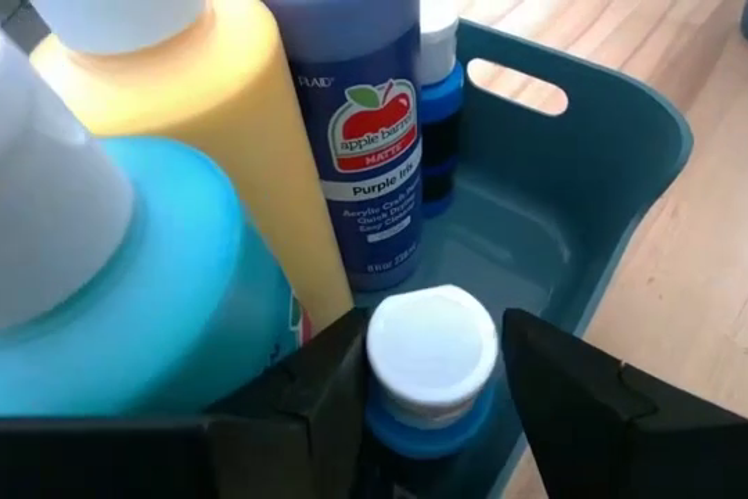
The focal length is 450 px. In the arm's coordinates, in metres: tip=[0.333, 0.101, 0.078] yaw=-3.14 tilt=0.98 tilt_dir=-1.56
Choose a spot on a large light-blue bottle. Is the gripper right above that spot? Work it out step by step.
Large light-blue bottle: pixel (104, 290)
Going straight down, the gripper lands at: (439, 331)
Error right in the image ≈ -0.043 m
Error up in the image ≈ -0.023 m, ignoring height (the point only appears above the landing spot because of the viewpoint)
Image right, in the arm's axes = (cos(yaw), sin(yaw)) = (cos(-3.14), sin(-3.14)) = (-1.000, -0.002)
Image up, in the arm's axes = (-sin(yaw), cos(yaw)) = (0.002, -1.000)
Move = error right * image right + error up * image up = -0.043 * (-1.000, -0.002) + (-0.023) * (0.002, -1.000) = (0.043, 0.023) m
Target = tip + move = (0.333, 0.101) + (0.043, 0.023) = (0.376, 0.124) m
Length of the move = sqrt(0.043^2 + 0.023^2) = 0.049 m
Lined up (within 0.02 m)? 0.049 >= 0.02, so no
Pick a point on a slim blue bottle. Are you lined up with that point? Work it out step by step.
Slim blue bottle: pixel (439, 96)
Going straight down, the gripper lands at: (439, 331)
Error right in the image ≈ 0.004 m
Error up in the image ≈ 0.098 m
Image right, in the arm's axes = (cos(yaw), sin(yaw)) = (cos(-3.14), sin(-3.14)) = (-1.000, -0.002)
Image up, in the arm's axes = (-sin(yaw), cos(yaw)) = (0.002, -1.000)
Move = error right * image right + error up * image up = 0.004 * (-1.000, -0.002) + 0.098 * (0.002, -1.000) = (-0.004, -0.098) m
Target = tip + move = (0.333, 0.101) + (-0.004, -0.098) = (0.329, 0.003) m
Length of the move = sqrt((-0.004)^2 + (-0.098)^2) = 0.098 m
Lined up (within 0.02 m)? 0.098 >= 0.02, so no
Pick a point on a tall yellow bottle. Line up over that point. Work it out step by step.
Tall yellow bottle: pixel (196, 112)
Going straight down, the gripper lands at: (439, 331)
Error right in the image ≈ -0.045 m
Error up in the image ≈ 0.015 m
Image right, in the arm's axes = (cos(yaw), sin(yaw)) = (cos(-3.14), sin(-3.14)) = (-1.000, -0.002)
Image up, in the arm's axes = (-sin(yaw), cos(yaw)) = (0.002, -1.000)
Move = error right * image right + error up * image up = -0.045 * (-1.000, -0.002) + 0.015 * (0.002, -1.000) = (0.045, -0.015) m
Target = tip + move = (0.333, 0.101) + (0.045, -0.015) = (0.378, 0.086) m
Length of the move = sqrt(0.045^2 + (-0.015)^2) = 0.047 m
Lined up before moving (within 0.02 m)? 0.047 >= 0.02, so no
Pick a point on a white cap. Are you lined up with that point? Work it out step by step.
White cap: pixel (428, 363)
Going straight down, the gripper lands at: (439, 331)
Error right in the image ≈ -0.004 m
Error up in the image ≈ -0.016 m
Image right, in the arm's axes = (cos(yaw), sin(yaw)) = (cos(-3.14), sin(-3.14)) = (-1.000, -0.002)
Image up, in the arm's axes = (-sin(yaw), cos(yaw)) = (0.002, -1.000)
Move = error right * image right + error up * image up = -0.004 * (-1.000, -0.002) + (-0.016) * (0.002, -1.000) = (0.004, 0.016) m
Target = tip + move = (0.333, 0.101) + (0.004, 0.016) = (0.337, 0.117) m
Length of the move = sqrt(0.004^2 + 0.016^2) = 0.016 m
Lined up (within 0.02 m)? 0.016 < 0.02, so yes
